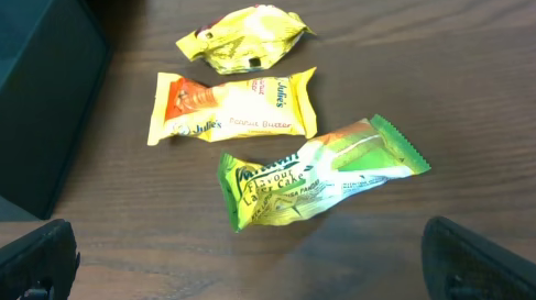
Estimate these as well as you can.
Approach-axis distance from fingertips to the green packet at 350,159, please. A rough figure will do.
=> About 11 centimetres, forward only.
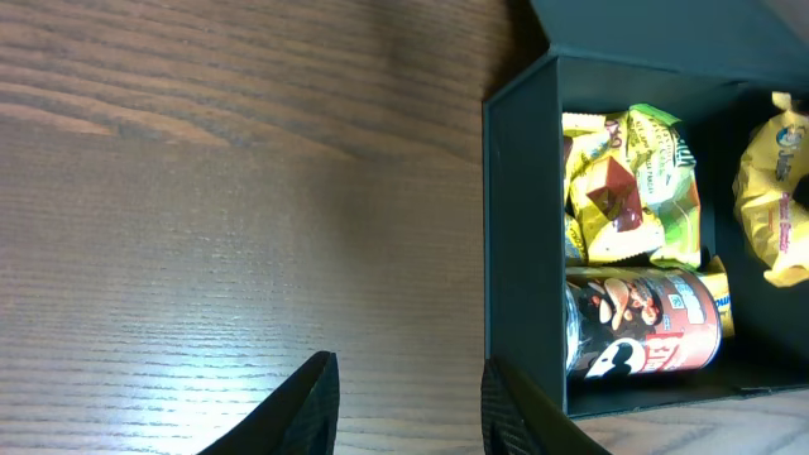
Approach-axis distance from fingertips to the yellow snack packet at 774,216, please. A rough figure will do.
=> About 14 centimetres, forward only.
